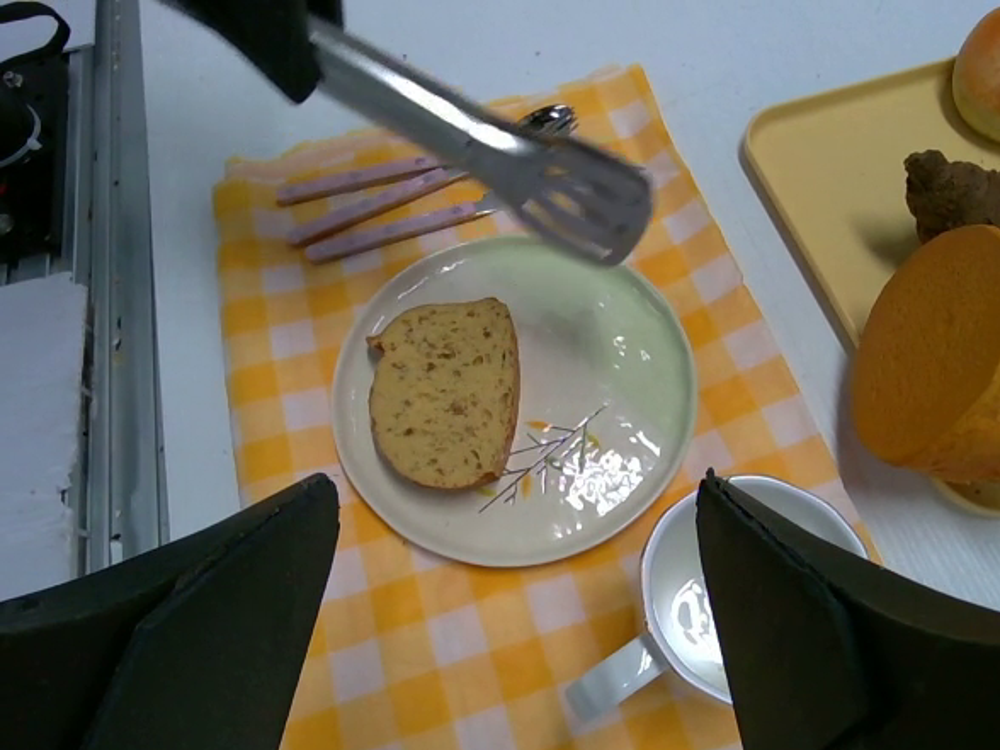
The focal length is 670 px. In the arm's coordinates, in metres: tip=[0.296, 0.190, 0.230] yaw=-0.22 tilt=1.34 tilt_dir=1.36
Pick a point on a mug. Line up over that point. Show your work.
Mug: pixel (677, 638)
Spot straight below the gripper: (545, 628)
Gap right in the image ≈ 0.050 m
Gap up in the image ≈ -0.018 m
Image right, in the arm's axes = (cos(yaw), sin(yaw)) = (cos(-0.22), sin(-0.22)) = (0.976, -0.218)
Image up, in the arm's axes = (-sin(yaw), cos(yaw)) = (0.218, 0.976)
Move = gap right × image right + gap up × image up = 0.050 × (0.976, -0.218) + (-0.018) × (0.218, 0.976) = (0.045, -0.028) m
New position = tip + move = (0.296, 0.190) + (0.045, -0.028) = (0.341, 0.162) m
Length of the move = √(0.045² + (-0.028)²) = 0.053 m
Lined up before the move (within 0.02 m)? 0.053 ≥ 0.02, so no
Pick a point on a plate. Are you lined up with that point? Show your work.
Plate: pixel (606, 417)
Spot straight below the gripper: (545, 628)
Gap right in the image ≈ 0.033 m
Gap up in the image ≈ 0.114 m
Image right, in the arm's axes = (cos(yaw), sin(yaw)) = (cos(-0.22), sin(-0.22)) = (0.976, -0.218)
Image up, in the arm's axes = (-sin(yaw), cos(yaw)) = (0.218, 0.976)
Move = gap right × image right + gap up × image up = 0.033 × (0.976, -0.218) + 0.114 × (0.218, 0.976) = (0.057, 0.104) m
New position = tip + move = (0.296, 0.190) + (0.057, 0.104) = (0.353, 0.294) m
Length of the move = √(0.057² + 0.104²) = 0.119 m
Lined up (within 0.02 m)? 0.119 ≥ 0.02, so no
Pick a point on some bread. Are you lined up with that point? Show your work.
Bread: pixel (448, 375)
Spot straight below the gripper: (545, 628)
Gap right in the image ≈ -0.053 m
Gap up in the image ≈ 0.128 m
Image right, in the arm's axes = (cos(yaw), sin(yaw)) = (cos(-0.22), sin(-0.22)) = (0.976, -0.218)
Image up, in the arm's axes = (-sin(yaw), cos(yaw)) = (0.218, 0.976)
Move = gap right × image right + gap up × image up = -0.053 × (0.976, -0.218) + 0.128 × (0.218, 0.976) = (-0.024, 0.136) m
New position = tip + move = (0.296, 0.190) + (-0.024, 0.136) = (0.272, 0.326) m
Length of the move = √((-0.024)² + 0.136²) = 0.138 m
Lined up (within 0.02 m)? 0.138 ≥ 0.02, so no
